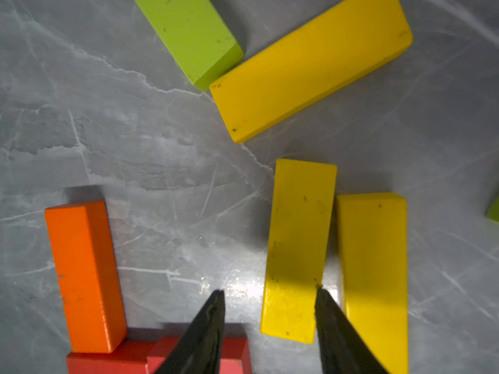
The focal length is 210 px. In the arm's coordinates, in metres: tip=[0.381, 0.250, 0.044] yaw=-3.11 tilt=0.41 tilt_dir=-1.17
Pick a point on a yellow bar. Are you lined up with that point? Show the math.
Yellow bar: at (305, 181)
Where the gripper would land: (268, 282)
Gap right in the picture ≈ 0.018 m
Gap up in the picture ≈ 0.050 m
Picture right, in the arm's axes = (cos(yaw), sin(yaw)) = (cos(-3.11), sin(-3.11)) = (-1.000, -0.032)
Picture up, in the arm's axes = (-sin(yaw), cos(yaw)) = (0.032, -1.000)
Move = gap right × picture right + gap up × picture up = 0.018 × (-1.000, -0.032) + 0.050 × (0.032, -1.000) = (-0.016, -0.051) m
Goal = tip + move = (0.381, 0.250) + (-0.016, -0.051) = (0.365, 0.199) m
Distance to move = √((-0.016)² + (-0.051)²) = 0.053 m
Lined up (within 0.02 m)? 0.053 ≥ 0.02, so no
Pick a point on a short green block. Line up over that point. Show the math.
Short green block: at (189, 25)
Where the gripper would land: (268, 282)
Gap right in the picture ≈ -0.041 m
Gap up in the picture ≈ 0.122 m
Picture right, in the arm's axes = (cos(yaw), sin(yaw)) = (cos(-3.11), sin(-3.11)) = (-1.000, -0.032)
Picture up, in the arm's axes = (-sin(yaw), cos(yaw)) = (0.032, -1.000)
Move = gap right × picture right + gap up × picture up = -0.041 × (-1.000, -0.032) + 0.122 × (0.032, -1.000) = (0.045, -0.121) m
Goal = tip + move = (0.381, 0.250) + (0.045, -0.121) = (0.426, 0.129) m
Distance to move = √(0.045² + (-0.121)²) = 0.129 m
Lined up to begin with (within 0.02 m)? 0.129 ≥ 0.02, so no
